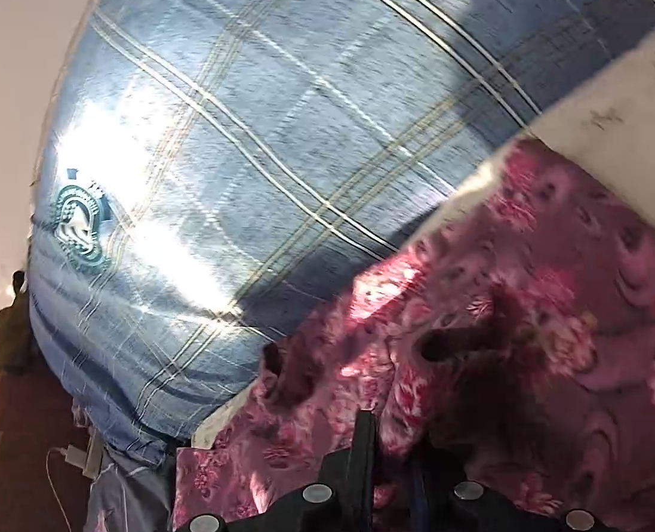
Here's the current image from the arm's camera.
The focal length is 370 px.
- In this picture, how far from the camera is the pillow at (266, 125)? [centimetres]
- 25cm
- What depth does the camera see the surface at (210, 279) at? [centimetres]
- 33cm
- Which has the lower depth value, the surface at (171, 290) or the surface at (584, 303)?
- The surface at (584, 303)
